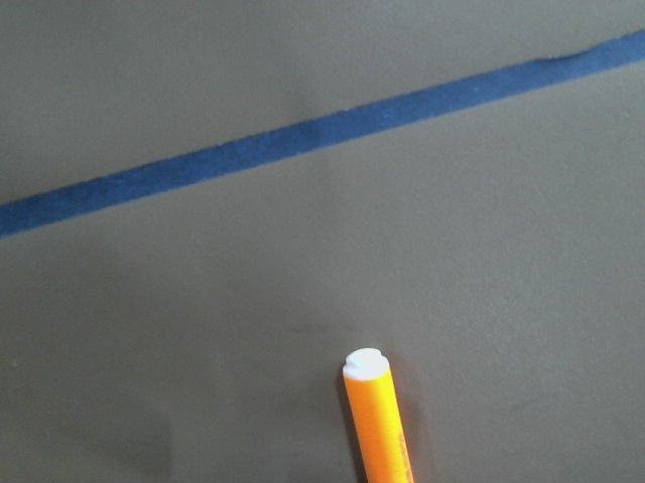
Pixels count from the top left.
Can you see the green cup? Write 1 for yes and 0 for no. 0
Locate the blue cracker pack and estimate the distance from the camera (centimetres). This image doesn't seem to have a blue cracker pack in it.
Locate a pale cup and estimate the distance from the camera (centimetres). I can't see the pale cup here.
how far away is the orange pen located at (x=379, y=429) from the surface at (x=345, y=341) I'd say 3.1 cm.
